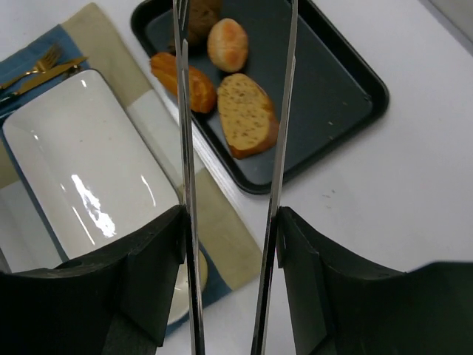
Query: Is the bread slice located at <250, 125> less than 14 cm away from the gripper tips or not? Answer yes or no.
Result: No
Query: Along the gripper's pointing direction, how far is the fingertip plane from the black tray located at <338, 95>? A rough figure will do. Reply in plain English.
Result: Counting only the direction the gripper points, the black tray is ahead of the jaw tips by 27 cm.
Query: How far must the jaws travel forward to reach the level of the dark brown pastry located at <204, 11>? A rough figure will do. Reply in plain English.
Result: Depth-wise, along the approach, the dark brown pastry located at <204, 11> lies in front of the fingers by 34 cm.
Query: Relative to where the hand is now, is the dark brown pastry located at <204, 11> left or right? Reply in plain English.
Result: The lateral correction needed for the dark brown pastry located at <204, 11> is to the left.
